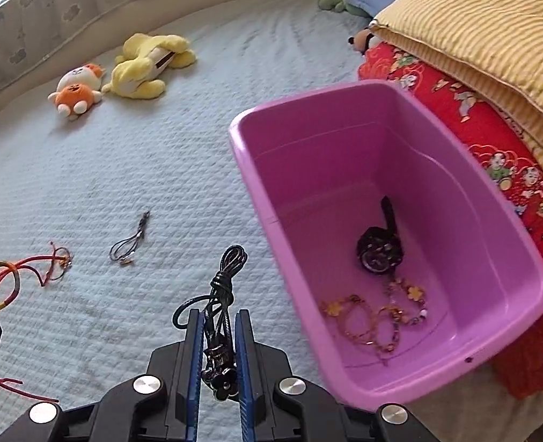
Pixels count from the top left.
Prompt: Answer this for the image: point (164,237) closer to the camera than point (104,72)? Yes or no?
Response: Yes.

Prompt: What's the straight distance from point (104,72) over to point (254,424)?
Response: 44 inches.

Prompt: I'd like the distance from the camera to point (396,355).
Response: 15 inches.

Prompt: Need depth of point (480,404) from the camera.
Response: 13 inches.

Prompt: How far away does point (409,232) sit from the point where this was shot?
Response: 19 inches.

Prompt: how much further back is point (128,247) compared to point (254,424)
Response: 18 inches.

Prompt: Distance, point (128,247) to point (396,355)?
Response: 18 inches.

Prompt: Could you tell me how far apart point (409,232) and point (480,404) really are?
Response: 11 inches.

